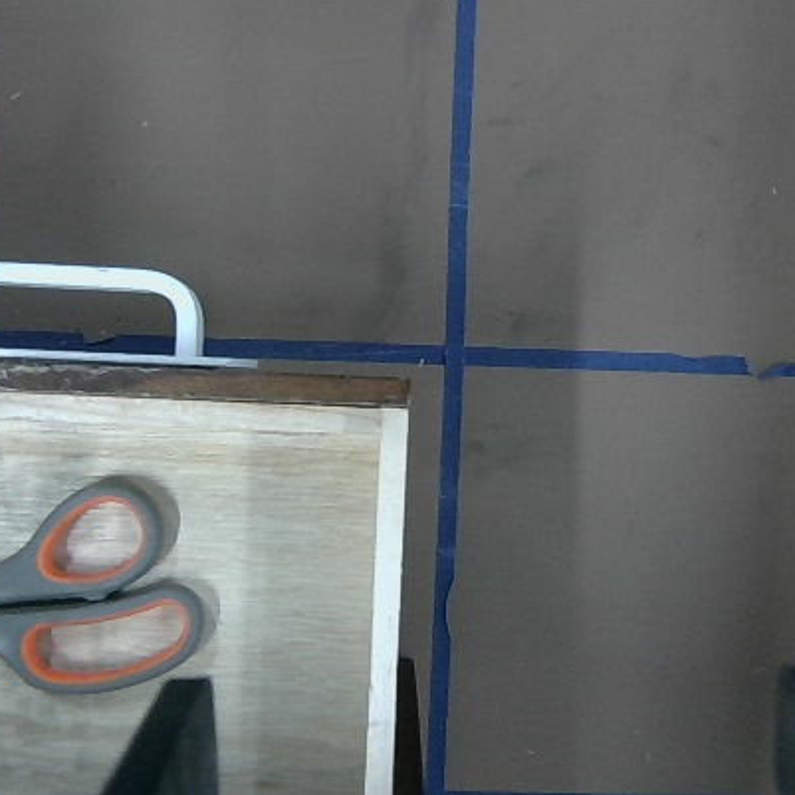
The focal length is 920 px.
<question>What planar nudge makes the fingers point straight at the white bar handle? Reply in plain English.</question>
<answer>In the wrist camera view, aligning the jaws with the white bar handle takes a move of 10.6 centimetres left and 6.6 centimetres up.</answer>
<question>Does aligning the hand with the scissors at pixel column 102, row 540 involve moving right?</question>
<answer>Nope</answer>
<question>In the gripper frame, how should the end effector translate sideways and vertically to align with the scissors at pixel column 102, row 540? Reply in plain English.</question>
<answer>In the gripper's frame, pointing the fingers straight at the scissors at pixel column 102, row 540 calls for a shift of 13.8 centimetres left and 3.3 centimetres down.</answer>
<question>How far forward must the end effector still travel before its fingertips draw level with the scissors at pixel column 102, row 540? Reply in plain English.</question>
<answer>In the gripper's forward direction, the gap from the tips to the scissors at pixel column 102, row 540 measures 19.8 centimetres.</answer>
